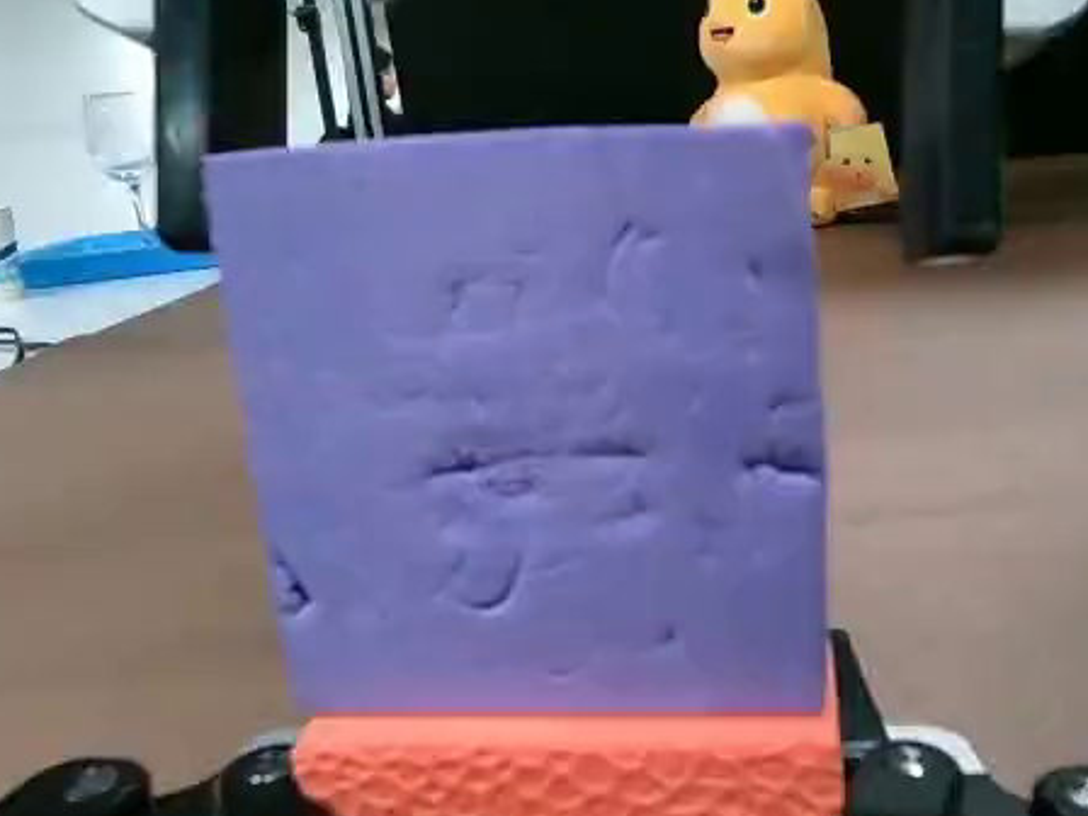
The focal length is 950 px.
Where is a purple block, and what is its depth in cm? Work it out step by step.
Position in the image: (525, 353)
Endpoints: (507, 131), (537, 713)
Size in pixels = √((537 − 507)² + (713 − 131)²) = 583 px
Actual size ≈ 6.1 cm
Distance = focal length × actual size / size in pixels = 950 × 6.1 / 583 = 9.9 cm
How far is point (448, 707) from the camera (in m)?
0.102
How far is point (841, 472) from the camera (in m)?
0.316
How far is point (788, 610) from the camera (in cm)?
9.8
